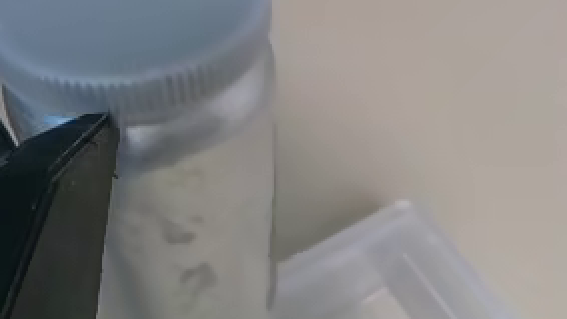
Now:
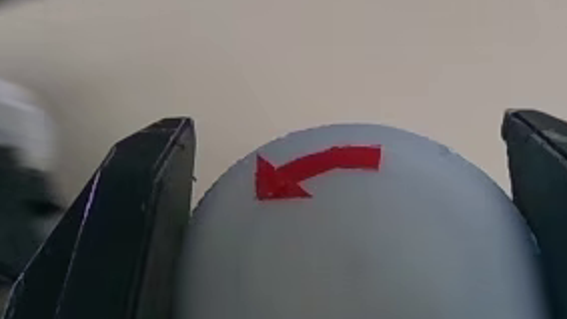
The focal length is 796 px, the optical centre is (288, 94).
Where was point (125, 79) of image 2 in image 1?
out of view
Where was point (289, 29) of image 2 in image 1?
out of view
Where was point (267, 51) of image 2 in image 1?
out of view
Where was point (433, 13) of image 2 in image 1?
out of view
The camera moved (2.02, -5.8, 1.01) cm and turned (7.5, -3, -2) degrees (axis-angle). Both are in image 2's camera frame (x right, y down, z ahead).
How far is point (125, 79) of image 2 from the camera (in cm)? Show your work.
Match in image 1: out of view, so can't triangulate
Estimated depth ≈ 49.1 cm
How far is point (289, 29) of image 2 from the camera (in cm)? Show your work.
Match in image 1: out of view, so can't triangulate
Estimated depth ≈ 53.3 cm
